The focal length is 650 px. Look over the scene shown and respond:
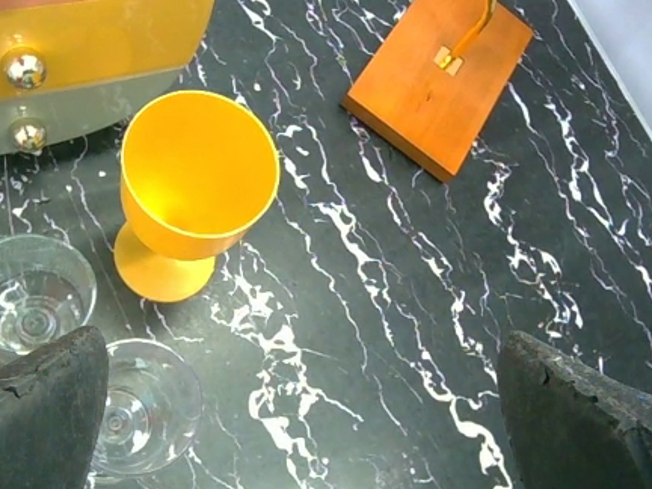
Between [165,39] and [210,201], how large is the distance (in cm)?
10.1

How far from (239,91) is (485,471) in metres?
0.38

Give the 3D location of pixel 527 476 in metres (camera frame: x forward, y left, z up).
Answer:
(0.130, -0.040, -0.046)

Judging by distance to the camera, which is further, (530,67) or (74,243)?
(530,67)

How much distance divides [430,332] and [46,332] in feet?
1.02

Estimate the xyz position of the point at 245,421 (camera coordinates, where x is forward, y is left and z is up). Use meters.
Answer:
(0.471, 0.059, -0.129)

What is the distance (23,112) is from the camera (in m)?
0.41

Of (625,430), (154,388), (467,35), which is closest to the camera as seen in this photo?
(625,430)

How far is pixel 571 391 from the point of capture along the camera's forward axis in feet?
0.36

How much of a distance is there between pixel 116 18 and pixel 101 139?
0.16 meters

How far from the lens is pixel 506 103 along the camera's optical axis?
2.184 ft

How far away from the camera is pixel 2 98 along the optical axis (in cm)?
38.0

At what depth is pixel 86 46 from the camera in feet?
1.21

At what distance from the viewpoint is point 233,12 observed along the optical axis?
0.58 metres

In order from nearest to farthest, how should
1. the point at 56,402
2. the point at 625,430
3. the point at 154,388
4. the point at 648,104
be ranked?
the point at 625,430 → the point at 56,402 → the point at 154,388 → the point at 648,104

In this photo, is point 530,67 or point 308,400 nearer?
point 308,400

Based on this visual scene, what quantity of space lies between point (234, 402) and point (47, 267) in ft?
0.58

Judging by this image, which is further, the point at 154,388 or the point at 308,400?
the point at 308,400

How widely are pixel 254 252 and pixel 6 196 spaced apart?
184 mm

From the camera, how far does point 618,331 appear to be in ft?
2.05

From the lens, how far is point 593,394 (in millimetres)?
103

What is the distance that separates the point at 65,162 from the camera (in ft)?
1.58

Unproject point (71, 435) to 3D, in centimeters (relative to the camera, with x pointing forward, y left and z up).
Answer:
(12.4, 4.9, -3.7)
